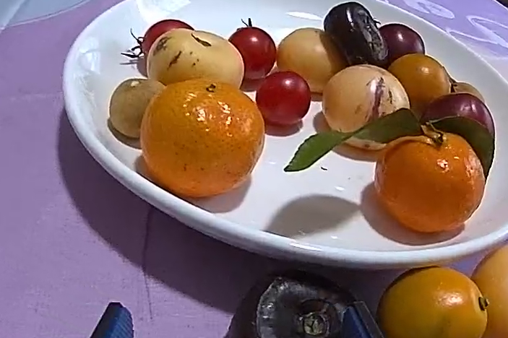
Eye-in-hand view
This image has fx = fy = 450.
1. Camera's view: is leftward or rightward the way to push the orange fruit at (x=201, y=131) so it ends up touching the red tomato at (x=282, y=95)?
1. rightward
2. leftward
1
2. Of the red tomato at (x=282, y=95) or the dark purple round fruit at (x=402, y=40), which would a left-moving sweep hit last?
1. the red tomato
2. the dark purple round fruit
1
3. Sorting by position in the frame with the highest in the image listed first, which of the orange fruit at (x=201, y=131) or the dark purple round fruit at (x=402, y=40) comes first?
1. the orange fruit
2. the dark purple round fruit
2
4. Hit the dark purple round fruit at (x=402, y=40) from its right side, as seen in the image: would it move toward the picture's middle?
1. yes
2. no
1
